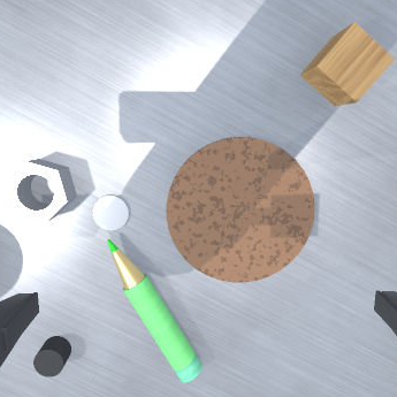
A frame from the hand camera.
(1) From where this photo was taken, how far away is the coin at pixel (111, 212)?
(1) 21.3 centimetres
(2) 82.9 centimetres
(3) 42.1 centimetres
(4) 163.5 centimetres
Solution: 1
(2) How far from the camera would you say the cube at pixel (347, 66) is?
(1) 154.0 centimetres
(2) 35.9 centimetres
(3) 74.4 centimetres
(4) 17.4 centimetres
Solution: 4
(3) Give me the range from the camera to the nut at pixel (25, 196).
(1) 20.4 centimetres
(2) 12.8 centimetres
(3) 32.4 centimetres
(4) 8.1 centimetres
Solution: 1
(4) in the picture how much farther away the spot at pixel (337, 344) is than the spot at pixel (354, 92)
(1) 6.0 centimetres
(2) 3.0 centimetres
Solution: 1
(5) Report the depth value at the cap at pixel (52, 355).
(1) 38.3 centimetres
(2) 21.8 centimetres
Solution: 2
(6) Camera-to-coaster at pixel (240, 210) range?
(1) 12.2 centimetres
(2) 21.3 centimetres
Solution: 2
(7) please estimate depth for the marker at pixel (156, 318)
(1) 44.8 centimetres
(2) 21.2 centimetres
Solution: 2
